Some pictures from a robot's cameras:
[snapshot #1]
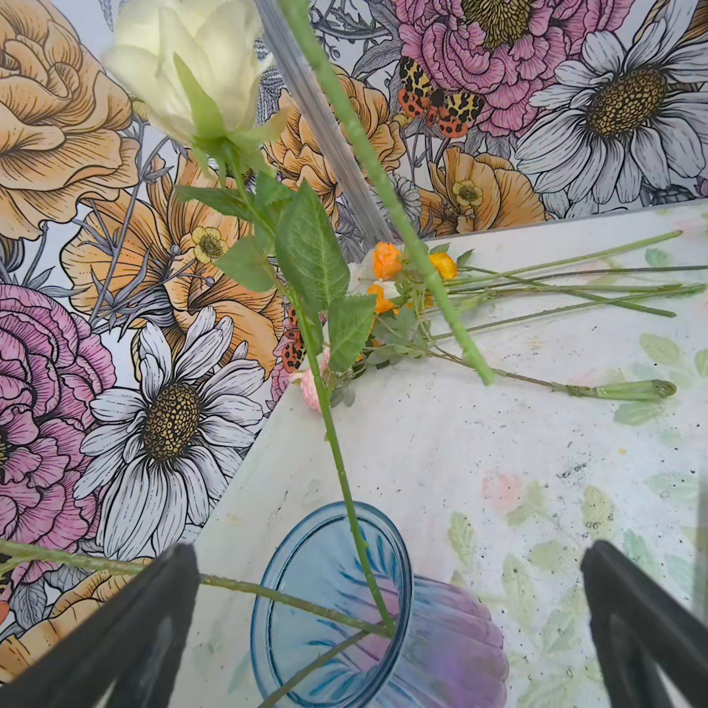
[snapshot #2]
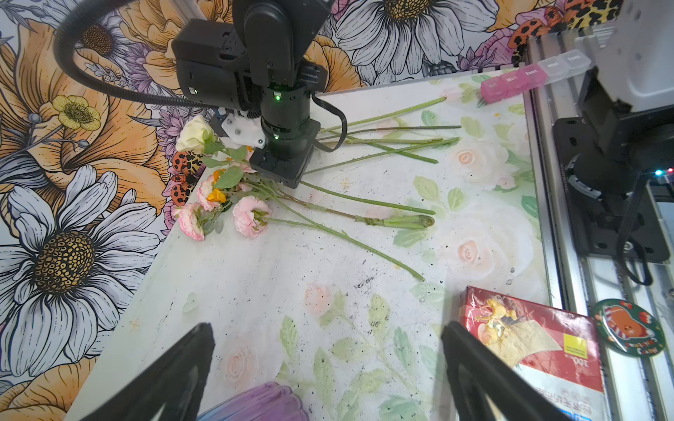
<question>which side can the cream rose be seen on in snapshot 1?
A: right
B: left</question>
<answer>B</answer>
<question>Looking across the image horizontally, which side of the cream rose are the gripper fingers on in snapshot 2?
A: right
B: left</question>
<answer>B</answer>
